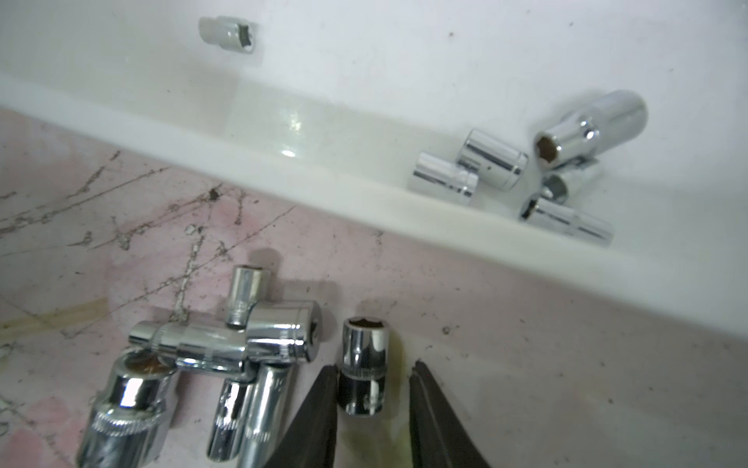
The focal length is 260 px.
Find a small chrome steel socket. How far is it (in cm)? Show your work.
Position in the image: (364, 349)
Opposite edges: (337, 364), (387, 368)
Apparent size = √((387 - 337)² + (368 - 364)²) = 50 px
Physical size ≈ 1.8 cm
Depth = focal length · physical size / apparent size = 260 · 1.8 / 50 = 9.4 cm
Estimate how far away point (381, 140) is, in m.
0.106
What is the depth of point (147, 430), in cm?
9.2
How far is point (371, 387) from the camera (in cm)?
8.9
